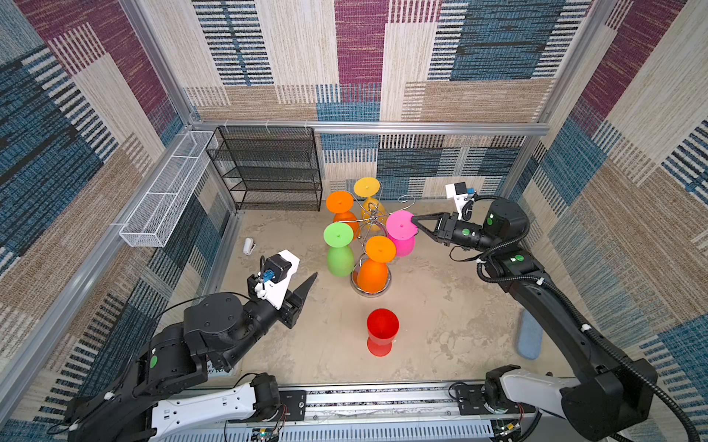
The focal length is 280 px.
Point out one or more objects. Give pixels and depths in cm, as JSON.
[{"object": "red wine glass", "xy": [382, 327], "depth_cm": 79.6}, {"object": "white wire mesh basket", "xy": [152, 220], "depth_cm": 72.0}, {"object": "black wire mesh shelf", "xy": [264, 168], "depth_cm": 112.6}, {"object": "chrome wine glass rack", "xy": [372, 294], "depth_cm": 96.4}, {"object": "small white stapler", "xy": [249, 244], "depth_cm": 105.3}, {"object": "yellow wine glass", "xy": [374, 215], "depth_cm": 74.1}]
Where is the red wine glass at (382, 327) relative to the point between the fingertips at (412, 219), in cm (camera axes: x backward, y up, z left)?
-11.8, -30.3, 6.1
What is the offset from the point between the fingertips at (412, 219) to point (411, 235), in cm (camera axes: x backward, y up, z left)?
0.1, -4.0, 0.3
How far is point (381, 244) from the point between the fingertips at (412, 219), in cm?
9.7
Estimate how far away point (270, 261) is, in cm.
40.2
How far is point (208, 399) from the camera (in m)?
0.582
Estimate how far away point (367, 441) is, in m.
0.708
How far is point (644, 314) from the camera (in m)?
0.653
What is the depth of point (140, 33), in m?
0.733
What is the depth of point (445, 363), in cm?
81.9
